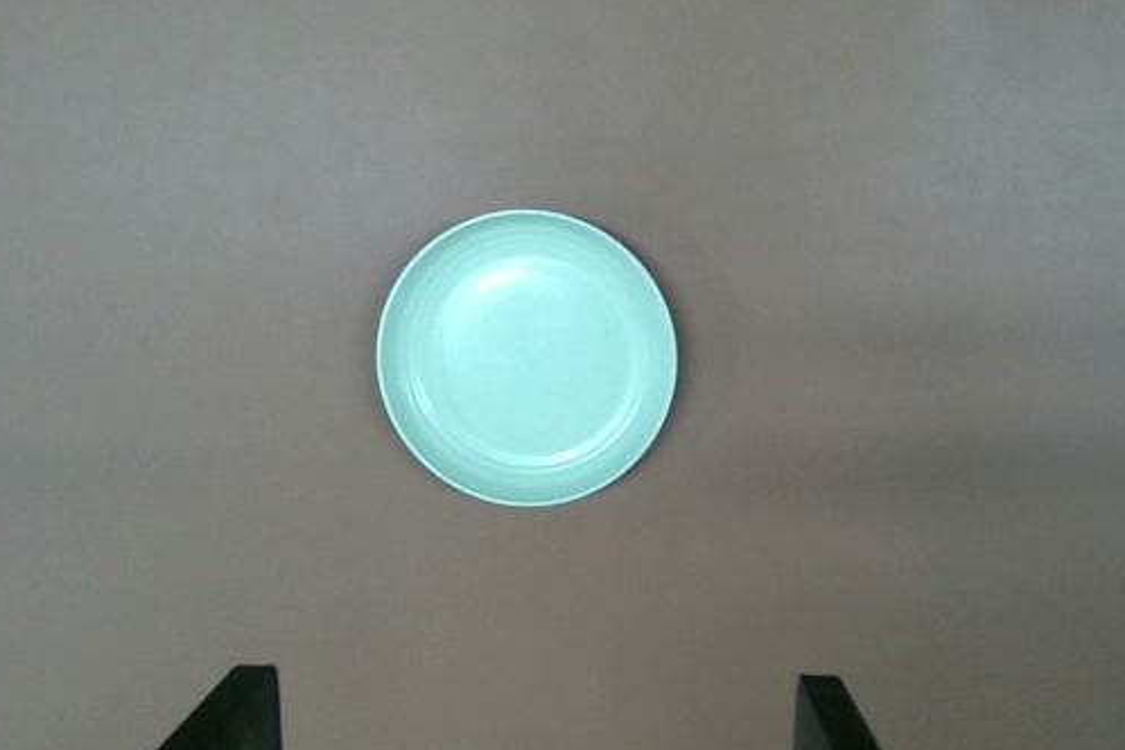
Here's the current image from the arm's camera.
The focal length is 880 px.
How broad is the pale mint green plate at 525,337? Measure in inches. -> 7.8 in
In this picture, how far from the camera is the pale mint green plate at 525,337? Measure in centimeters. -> 60.0 cm
